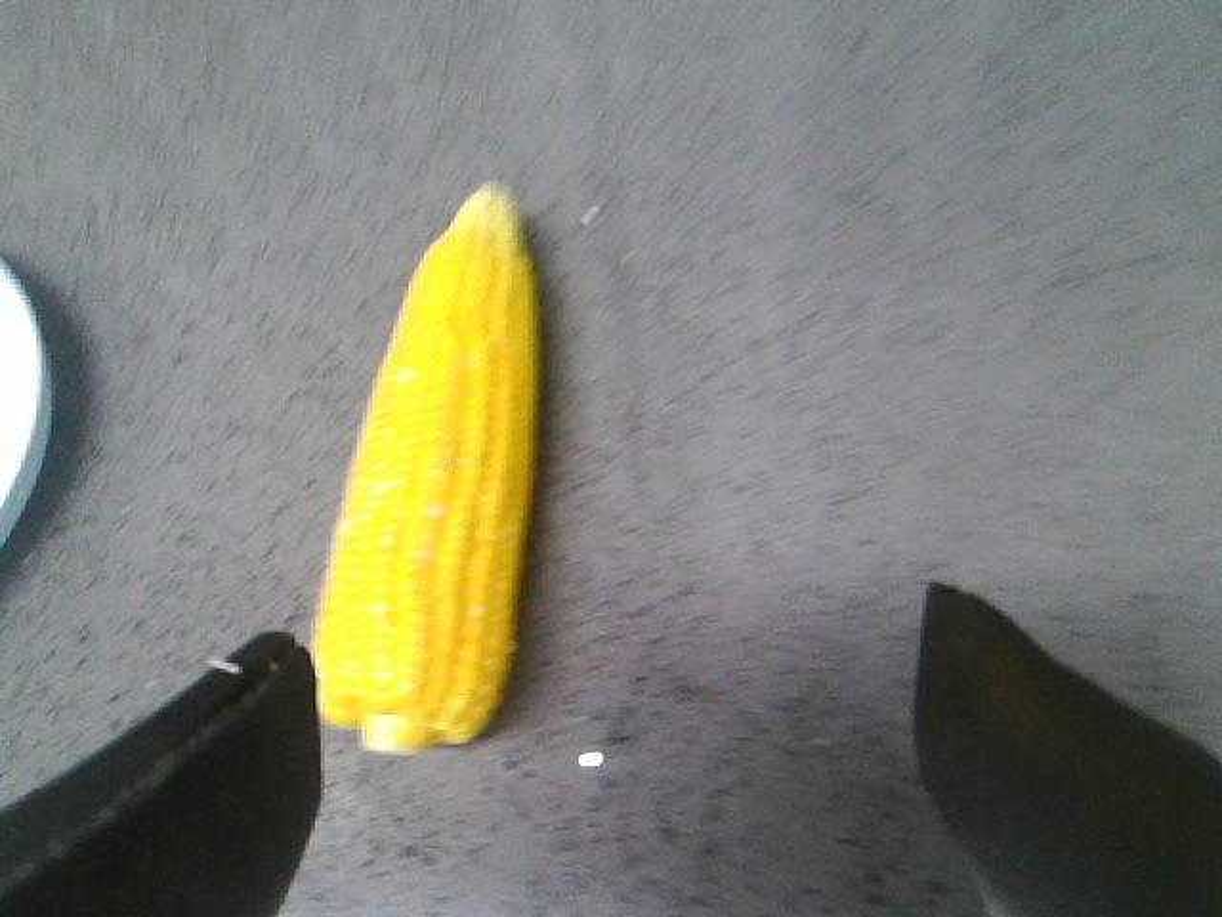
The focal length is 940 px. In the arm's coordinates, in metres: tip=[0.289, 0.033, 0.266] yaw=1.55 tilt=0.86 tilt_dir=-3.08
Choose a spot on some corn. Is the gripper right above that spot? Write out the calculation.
Corn: pixel (417, 610)
Going straight down, the gripper lands at: (687, 831)
Gap right in the image ≈ -0.062 m
Gap up in the image ≈ 0.047 m
Image right, in the arm's axes = (cos(yaw), sin(yaw)) = (cos(1.55), sin(1.55)) = (0.021, 1.000)
Image up, in the arm's axes = (-sin(yaw), cos(yaw)) = (-1.000, 0.021)
Move = gap right × image right + gap up × image up = -0.062 × (0.021, 1.000) + 0.047 × (-1.000, 0.021) = (-0.048, -0.061) m
Target = tip + move = (0.289, 0.033) + (-0.048, -0.061) = (0.241, -0.028) m
Length of the move = √((-0.048)² + (-0.061)²) = 0.078 m
Lined up (within 0.02 m)? 0.078 ≥ 0.02, so no
